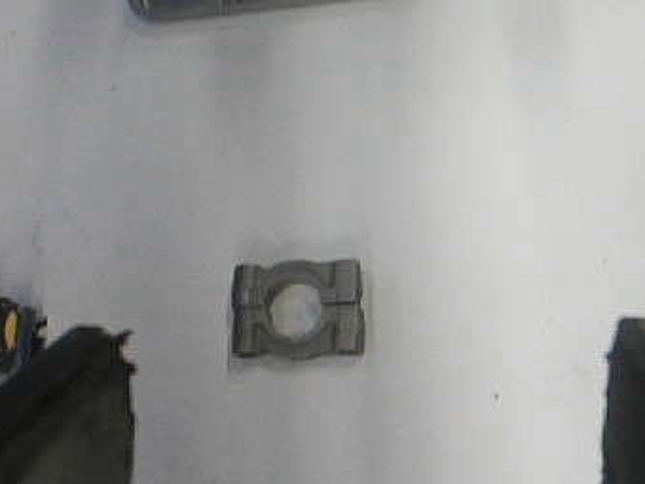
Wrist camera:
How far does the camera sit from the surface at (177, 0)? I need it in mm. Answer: 454 millimetres.
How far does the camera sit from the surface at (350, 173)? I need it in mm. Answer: 405 millimetres.
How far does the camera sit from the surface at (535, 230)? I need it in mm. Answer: 378 millimetres.
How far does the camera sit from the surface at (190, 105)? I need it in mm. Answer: 434 millimetres.
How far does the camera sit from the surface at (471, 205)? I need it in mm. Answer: 388 millimetres.
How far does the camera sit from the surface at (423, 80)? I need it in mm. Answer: 413 millimetres.
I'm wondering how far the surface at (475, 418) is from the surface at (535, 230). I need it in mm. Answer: 79 millimetres.
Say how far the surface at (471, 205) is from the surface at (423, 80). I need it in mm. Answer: 65 millimetres.
